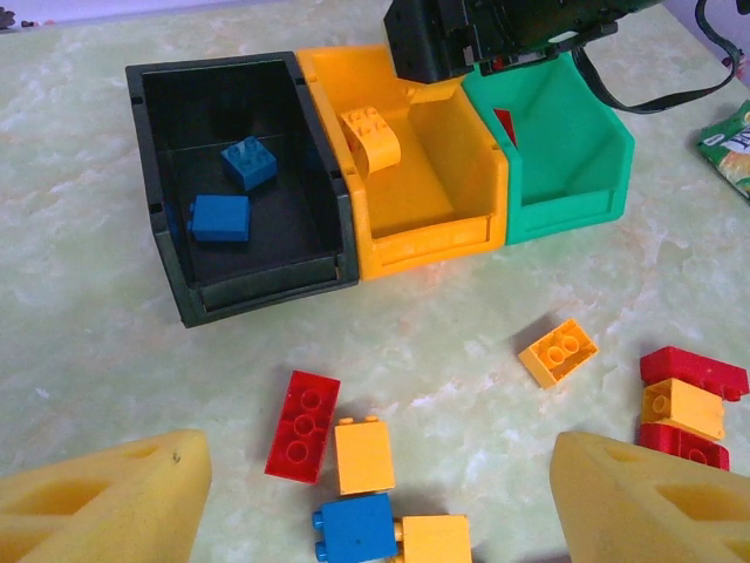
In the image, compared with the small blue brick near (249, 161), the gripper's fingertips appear lower.
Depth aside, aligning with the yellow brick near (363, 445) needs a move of 1.0 centimeters left and 14.7 centimeters down.
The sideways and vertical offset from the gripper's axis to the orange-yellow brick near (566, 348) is 13.9 centimeters right and 14.1 centimeters down.
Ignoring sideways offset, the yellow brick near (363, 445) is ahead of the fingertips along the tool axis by 12.3 centimeters.
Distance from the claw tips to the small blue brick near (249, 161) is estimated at 31.4 centimeters.
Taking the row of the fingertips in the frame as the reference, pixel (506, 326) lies above it.
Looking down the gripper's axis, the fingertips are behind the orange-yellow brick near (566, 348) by 21.1 centimeters.
